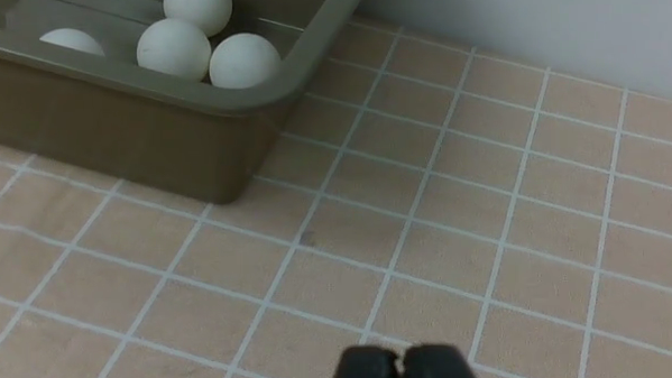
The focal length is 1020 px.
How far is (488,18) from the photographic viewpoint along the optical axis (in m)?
0.624

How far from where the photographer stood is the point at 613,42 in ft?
1.985

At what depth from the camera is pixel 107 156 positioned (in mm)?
500

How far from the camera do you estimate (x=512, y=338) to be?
46.1cm

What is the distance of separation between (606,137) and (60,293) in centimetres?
31.0

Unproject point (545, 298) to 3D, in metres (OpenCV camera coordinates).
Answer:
(0.099, 0.052, 0.480)

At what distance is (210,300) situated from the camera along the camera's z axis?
0.461 meters

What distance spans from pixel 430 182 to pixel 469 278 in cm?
6.9

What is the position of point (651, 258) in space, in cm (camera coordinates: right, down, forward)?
(15.8, 3.5, 50.6)

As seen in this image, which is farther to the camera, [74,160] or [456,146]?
[456,146]

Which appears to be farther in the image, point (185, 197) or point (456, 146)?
point (456, 146)

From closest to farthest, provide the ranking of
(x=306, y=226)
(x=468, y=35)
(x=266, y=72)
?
(x=306, y=226), (x=266, y=72), (x=468, y=35)

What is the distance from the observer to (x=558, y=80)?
2.013 ft

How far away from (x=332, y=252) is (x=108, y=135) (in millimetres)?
120

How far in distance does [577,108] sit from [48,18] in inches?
12.61

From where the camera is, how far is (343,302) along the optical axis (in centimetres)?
46.7

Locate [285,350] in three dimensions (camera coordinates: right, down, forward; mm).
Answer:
(-22, 70, 444)

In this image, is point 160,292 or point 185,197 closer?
point 160,292

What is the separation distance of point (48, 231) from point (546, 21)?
0.316 meters

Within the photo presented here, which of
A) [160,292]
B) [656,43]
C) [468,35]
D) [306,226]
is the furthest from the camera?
[468,35]

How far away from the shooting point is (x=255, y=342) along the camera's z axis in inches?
17.55

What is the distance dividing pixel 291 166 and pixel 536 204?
0.426 ft

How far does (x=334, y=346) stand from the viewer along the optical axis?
44.9 centimetres
